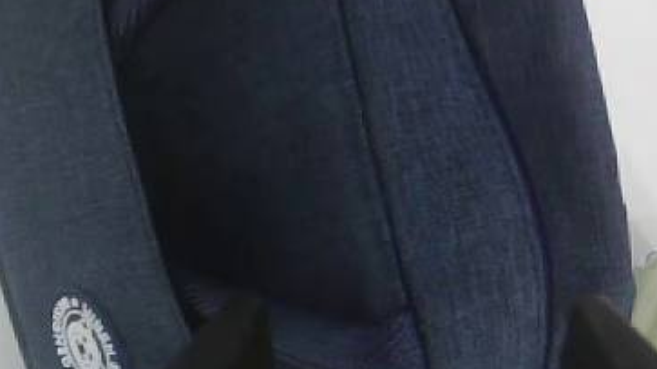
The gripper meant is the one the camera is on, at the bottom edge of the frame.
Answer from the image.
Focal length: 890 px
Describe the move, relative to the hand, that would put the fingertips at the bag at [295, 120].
2.7 cm left, 0.0 cm up and 9.0 cm forward
